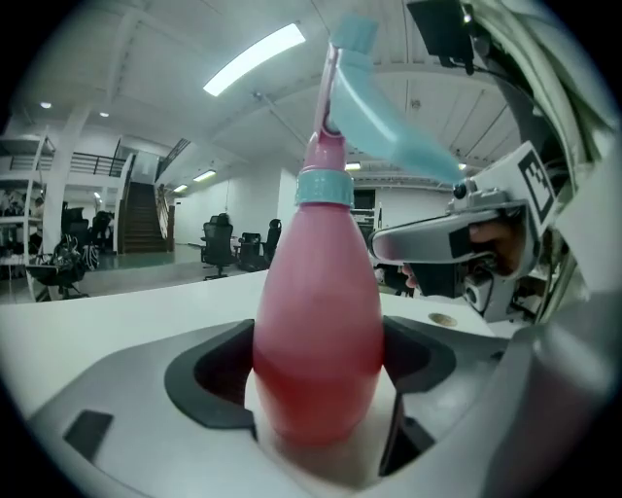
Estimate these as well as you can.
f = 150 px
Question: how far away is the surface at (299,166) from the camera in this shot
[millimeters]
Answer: 3435

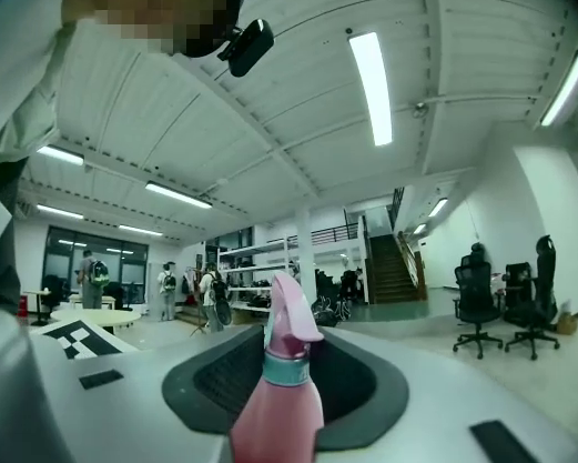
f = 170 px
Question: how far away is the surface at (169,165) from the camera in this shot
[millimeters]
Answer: 2134

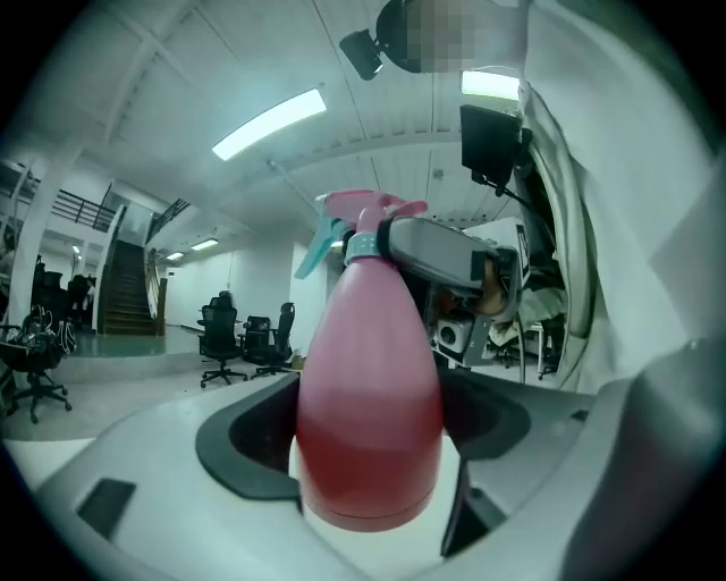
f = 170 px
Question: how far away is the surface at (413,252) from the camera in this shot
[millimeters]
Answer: 82

